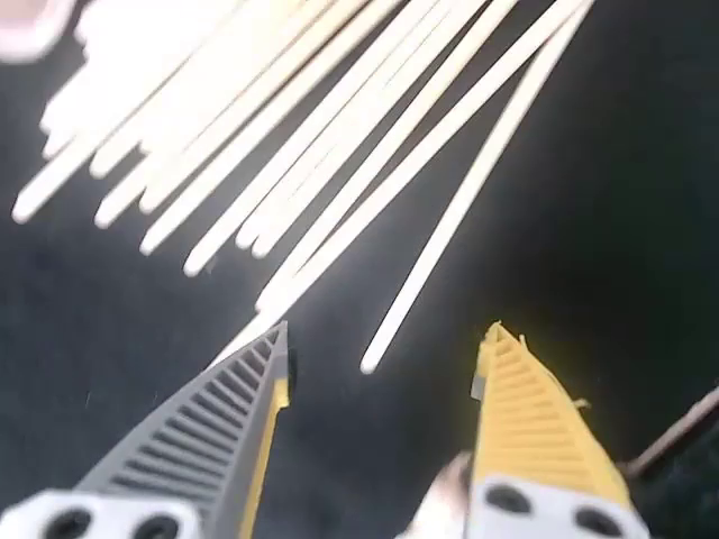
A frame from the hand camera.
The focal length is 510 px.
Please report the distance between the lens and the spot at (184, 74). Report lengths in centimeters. Along the camera's viewing axis, the spot at (184, 74) is 17.3 cm out.
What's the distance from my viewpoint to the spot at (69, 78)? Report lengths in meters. Relative to the camera, the spot at (69, 78) sits at a depth of 0.178 m.
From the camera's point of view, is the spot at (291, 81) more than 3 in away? Yes
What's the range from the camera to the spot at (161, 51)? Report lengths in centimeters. Seen from the camera, the spot at (161, 51) lies at a depth of 17.2 cm.
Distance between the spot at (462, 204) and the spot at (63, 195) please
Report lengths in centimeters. The spot at (63, 195) lies at a distance from the spot at (462, 204) of about 14.5 cm.
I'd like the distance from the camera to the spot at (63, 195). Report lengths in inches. From the lens, the spot at (63, 195) is about 7.5 in away.
